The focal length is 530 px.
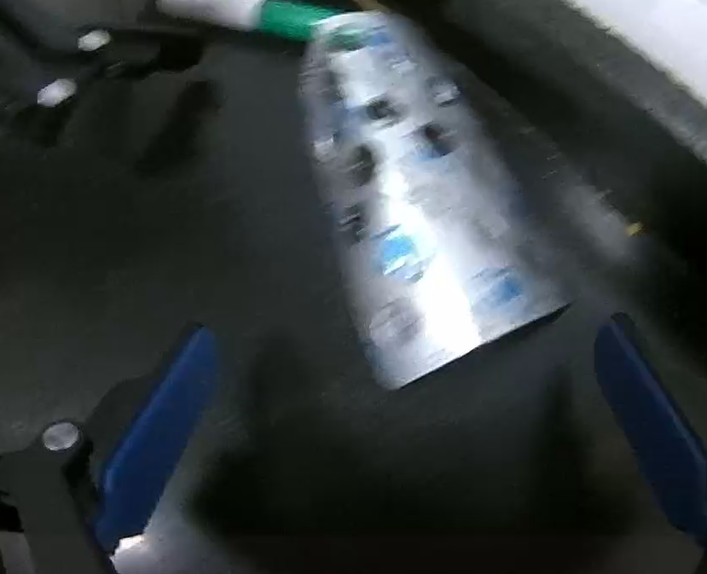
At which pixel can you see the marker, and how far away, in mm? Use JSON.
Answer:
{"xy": [244, 12], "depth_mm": 178}

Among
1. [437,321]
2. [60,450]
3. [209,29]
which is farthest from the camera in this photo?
[209,29]

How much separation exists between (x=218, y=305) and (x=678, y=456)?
120 mm

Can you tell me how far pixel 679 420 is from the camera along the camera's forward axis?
73mm

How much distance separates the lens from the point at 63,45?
0.415 ft

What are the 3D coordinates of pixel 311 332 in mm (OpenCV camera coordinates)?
(-11, 12, 142)

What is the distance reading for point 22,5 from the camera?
118mm

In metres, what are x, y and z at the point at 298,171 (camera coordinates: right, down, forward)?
(-0.017, -0.036, 0.162)

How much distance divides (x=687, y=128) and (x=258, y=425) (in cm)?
13.6

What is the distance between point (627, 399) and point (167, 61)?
0.170 meters

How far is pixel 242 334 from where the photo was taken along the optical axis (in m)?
0.143

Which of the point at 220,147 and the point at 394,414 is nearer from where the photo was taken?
the point at 394,414

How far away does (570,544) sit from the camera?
11.4 cm

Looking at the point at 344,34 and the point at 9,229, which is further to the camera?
the point at 9,229

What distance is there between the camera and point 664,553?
109 mm

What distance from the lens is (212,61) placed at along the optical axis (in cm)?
18.5

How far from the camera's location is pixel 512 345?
135 mm

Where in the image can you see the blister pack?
(424, 216)

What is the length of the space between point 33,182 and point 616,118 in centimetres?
20.1
